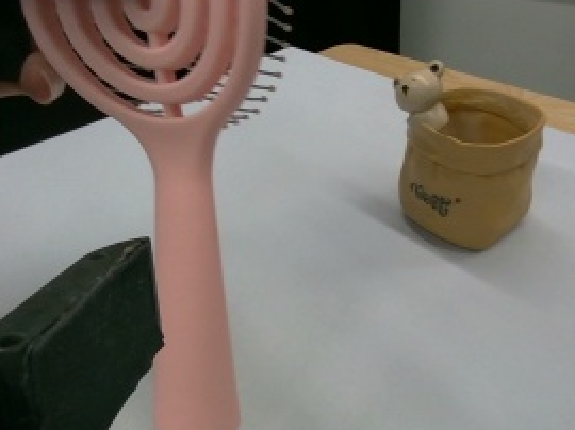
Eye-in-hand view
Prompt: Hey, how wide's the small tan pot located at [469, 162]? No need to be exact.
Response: Approx. 0.07 m.

